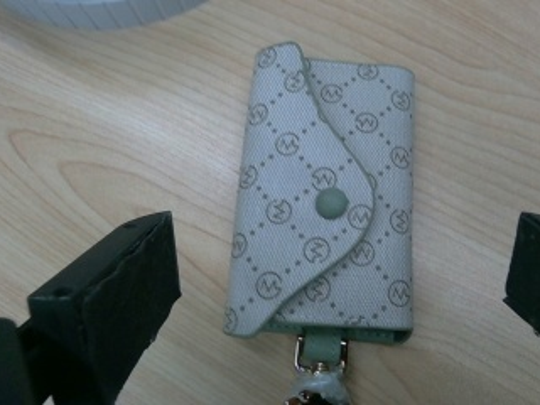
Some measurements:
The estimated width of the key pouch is 0.060 meters.
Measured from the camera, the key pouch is 0.123 meters away.
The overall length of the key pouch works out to 0.096 meters.
